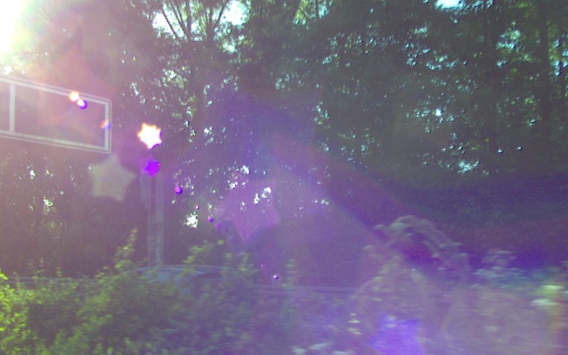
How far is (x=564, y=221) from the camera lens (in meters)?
17.7

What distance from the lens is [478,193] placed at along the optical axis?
20.0 metres

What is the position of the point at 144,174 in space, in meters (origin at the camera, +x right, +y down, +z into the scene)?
(-5.74, -0.13, 27.94)

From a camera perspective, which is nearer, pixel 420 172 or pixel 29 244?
pixel 420 172

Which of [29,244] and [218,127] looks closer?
[218,127]

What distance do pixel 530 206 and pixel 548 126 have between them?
228cm

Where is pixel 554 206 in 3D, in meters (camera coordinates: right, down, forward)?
(6.99, 0.76, 18.13)

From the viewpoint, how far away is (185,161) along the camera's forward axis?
28436mm

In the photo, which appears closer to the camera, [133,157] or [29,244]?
[133,157]

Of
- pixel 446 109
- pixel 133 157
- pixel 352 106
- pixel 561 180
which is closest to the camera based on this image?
pixel 561 180

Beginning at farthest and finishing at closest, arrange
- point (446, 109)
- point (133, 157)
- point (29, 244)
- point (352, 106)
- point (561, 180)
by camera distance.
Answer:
point (29, 244) → point (446, 109) → point (133, 157) → point (352, 106) → point (561, 180)

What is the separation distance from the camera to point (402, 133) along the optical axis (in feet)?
85.5

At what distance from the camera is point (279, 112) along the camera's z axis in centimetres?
2417

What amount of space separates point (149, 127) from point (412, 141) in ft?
36.7

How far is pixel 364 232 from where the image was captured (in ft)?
71.3

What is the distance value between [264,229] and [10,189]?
2321cm

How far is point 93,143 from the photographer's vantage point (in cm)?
2400

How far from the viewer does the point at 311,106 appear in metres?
21.9

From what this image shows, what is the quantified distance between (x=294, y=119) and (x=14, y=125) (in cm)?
896

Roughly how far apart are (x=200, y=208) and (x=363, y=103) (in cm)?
946

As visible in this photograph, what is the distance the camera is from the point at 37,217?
40989 millimetres

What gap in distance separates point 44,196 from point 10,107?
61.1ft

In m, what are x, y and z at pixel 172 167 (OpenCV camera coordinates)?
(-4.55, -0.37, 27.66)
